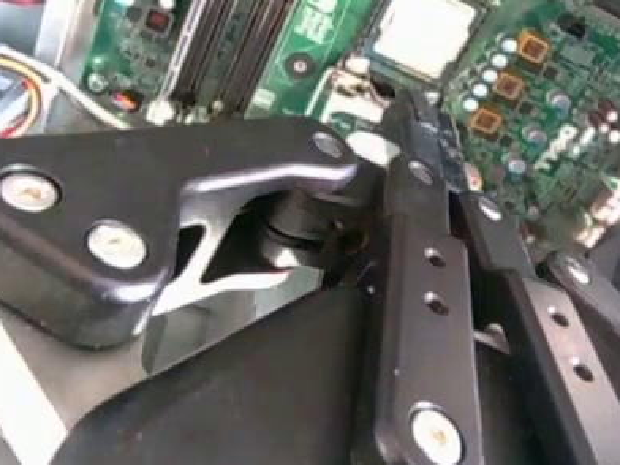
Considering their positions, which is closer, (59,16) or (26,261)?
(26,261)

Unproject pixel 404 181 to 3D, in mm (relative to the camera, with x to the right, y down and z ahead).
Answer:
(18, -10, 116)

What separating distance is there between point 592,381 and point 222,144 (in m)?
0.07

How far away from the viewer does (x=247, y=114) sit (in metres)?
0.28

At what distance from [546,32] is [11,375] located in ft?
0.78

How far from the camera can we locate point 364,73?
0.26 metres

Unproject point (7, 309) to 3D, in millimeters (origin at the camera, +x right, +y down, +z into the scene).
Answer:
(-35, 9, 77)

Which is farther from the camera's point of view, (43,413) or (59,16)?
(59,16)

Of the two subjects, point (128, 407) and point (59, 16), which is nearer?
point (128, 407)

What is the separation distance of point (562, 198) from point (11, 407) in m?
0.27

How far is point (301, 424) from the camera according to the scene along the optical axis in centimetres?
6.9

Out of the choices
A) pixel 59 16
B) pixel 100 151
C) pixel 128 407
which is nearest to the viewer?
pixel 128 407

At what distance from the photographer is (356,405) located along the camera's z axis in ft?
0.24

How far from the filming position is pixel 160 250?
0.261ft

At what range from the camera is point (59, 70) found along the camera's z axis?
0.27m

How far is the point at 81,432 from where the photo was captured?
0.202 ft

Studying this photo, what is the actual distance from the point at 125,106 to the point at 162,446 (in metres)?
0.23

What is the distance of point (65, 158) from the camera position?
8.5 cm

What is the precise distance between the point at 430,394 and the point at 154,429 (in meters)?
0.03

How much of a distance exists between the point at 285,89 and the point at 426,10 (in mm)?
69

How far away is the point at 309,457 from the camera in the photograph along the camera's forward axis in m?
0.07

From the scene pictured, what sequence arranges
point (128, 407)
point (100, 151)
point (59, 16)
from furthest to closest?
point (59, 16), point (100, 151), point (128, 407)

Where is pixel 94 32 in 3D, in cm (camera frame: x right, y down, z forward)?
(-8.9, -8.3, 25.9)
